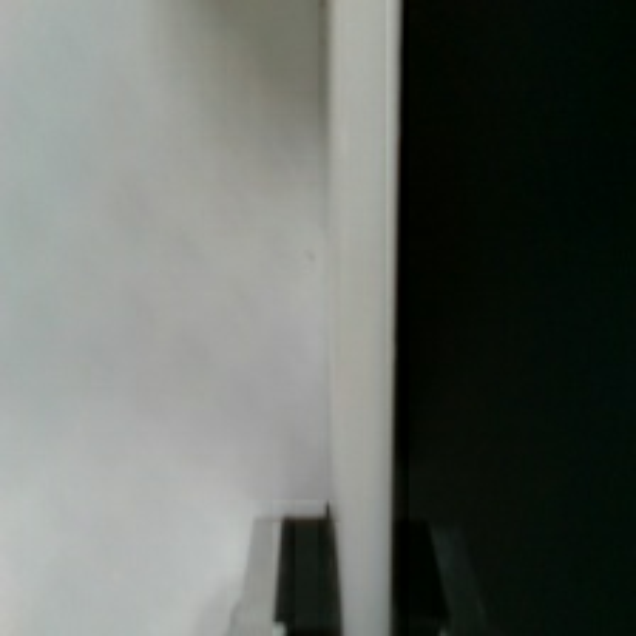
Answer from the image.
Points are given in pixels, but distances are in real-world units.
Operator: Give me the direct distance from pixel (512, 529) to pixel (495, 35). Round it. Write numbers in words.
Robot: six centimetres
Operator: Where along the depth axis is pixel (498, 268), counting from the camera? Round it. Write numbers in words.
Robot: nine centimetres
Operator: What depth does the camera see pixel (424, 373) at? Round it. Write numbers in words.
Robot: nine centimetres
Operator: I want to know how far pixel (472, 200) is from the camera. Round it. Write numbers in words.
Robot: nine centimetres
Operator: Can you tell how far pixel (495, 35) is from the camera? Round it. Write numbers in words.
Robot: eight centimetres
Operator: Please tell me the depth of pixel (512, 529) as seen from the camera. Round it. Write numbers in words.
Robot: ten centimetres
Operator: Range to pixel (498, 540)? Round it. Write numbers in words.
Robot: ten centimetres
